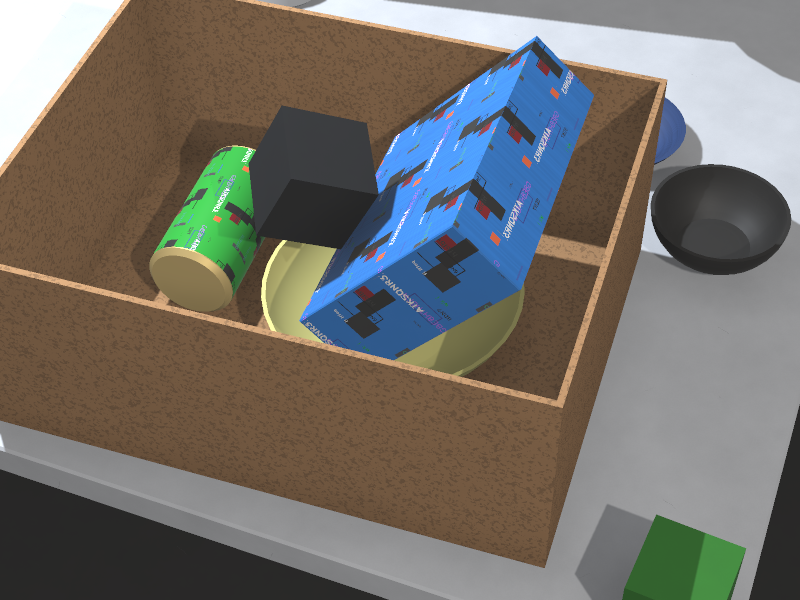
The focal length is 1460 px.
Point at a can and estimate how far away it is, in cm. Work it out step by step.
Position in the image: (210, 236)
Edges: (182, 206), (257, 251)
Span in the image = √((257 − 182)² + (251 − 206)²) = 87 px
True span ≈ 6.5 cm
Distance = focal length × true span / span in the image = 1460 × 6.5 / 87 = 109.1 cm
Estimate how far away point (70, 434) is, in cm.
101.7
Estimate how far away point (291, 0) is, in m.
1.338
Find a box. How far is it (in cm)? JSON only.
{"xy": [455, 209], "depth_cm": 87.0}
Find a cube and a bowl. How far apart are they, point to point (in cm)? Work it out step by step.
Cube: pixel (312, 178), depth ≈ 93.3 cm
Bowl: pixel (719, 218), depth ≈ 115.2 cm
Offset across the image ≈ 30.8 cm
Depth offset = 115.2 − 93.3 = 21.9 cm
Straight-line distance = √(offset across the image² + depth offset²) = √(30.8² + 21.9²) = 37.8 cm
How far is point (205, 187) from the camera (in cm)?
109.5
